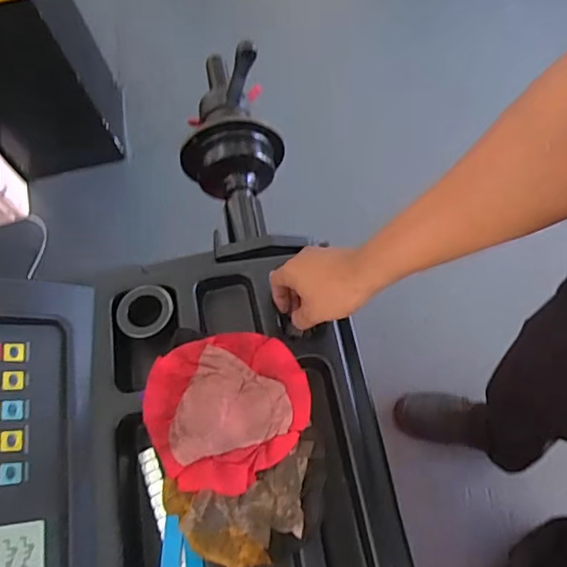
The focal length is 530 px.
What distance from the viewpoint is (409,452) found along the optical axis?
4.272 feet

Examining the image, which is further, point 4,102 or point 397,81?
point 397,81

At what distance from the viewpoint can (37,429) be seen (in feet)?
1.716

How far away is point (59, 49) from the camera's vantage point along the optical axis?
4.282ft

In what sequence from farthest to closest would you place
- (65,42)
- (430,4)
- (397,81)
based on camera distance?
(397,81)
(430,4)
(65,42)

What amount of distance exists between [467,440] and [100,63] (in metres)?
1.330

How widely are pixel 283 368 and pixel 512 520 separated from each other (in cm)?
96.7

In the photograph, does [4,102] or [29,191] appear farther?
[29,191]

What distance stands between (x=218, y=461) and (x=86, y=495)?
134mm

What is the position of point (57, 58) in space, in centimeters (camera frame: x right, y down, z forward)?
(-57.1, -56.9, 134.5)

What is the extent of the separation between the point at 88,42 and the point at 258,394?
3.984 feet

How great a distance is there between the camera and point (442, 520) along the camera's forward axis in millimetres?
1244

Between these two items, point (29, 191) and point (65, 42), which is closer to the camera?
point (65, 42)

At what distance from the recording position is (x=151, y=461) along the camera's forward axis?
566mm

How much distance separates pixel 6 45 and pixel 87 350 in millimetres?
1056

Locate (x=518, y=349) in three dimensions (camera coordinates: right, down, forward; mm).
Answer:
(326, 91, 738)

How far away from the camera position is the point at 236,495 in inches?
19.90

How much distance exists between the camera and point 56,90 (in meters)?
1.436

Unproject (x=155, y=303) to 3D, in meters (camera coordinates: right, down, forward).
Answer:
(-0.148, 0.023, 0.613)

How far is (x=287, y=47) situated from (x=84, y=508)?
211.8cm

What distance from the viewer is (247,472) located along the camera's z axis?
520 millimetres

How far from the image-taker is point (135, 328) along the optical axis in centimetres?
59.1

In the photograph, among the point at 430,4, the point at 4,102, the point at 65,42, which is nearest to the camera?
the point at 65,42
